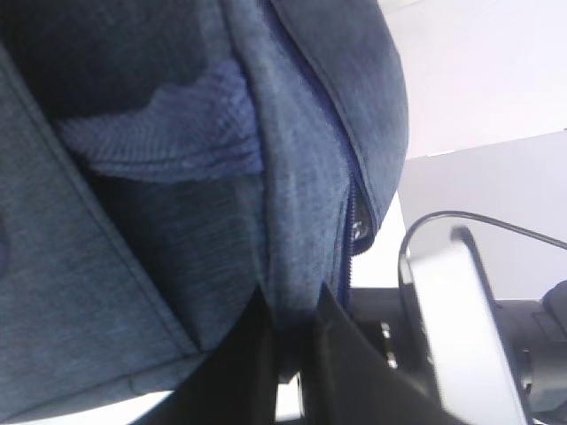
> Point column 479, row 169 is how far from point column 497, row 93?
a: 19.6 centimetres b: 13.3 centimetres
a
> Point column 446, row 96 is how far from point column 428, row 65?
a: 2.0 centimetres b: 9.0 centimetres c: 4.3 centimetres
b
> Point column 494, row 26 is how far from point column 524, row 36?
a: 10.9 centimetres b: 3.7 centimetres c: 2.2 centimetres d: 6.4 centimetres
d
> What's the distance from my viewpoint to point column 428, row 65?
a: 202.7 centimetres b: 49.7 centimetres c: 24.6 centimetres d: 100.4 centimetres
d
> At what distance from the camera does point column 446, row 96 appear?
a: 149.5 centimetres b: 214.8 centimetres c: 104.0 centimetres
c
> Farther one, point column 524, row 36 or point column 450, row 123?
a: point column 524, row 36 b: point column 450, row 123
b
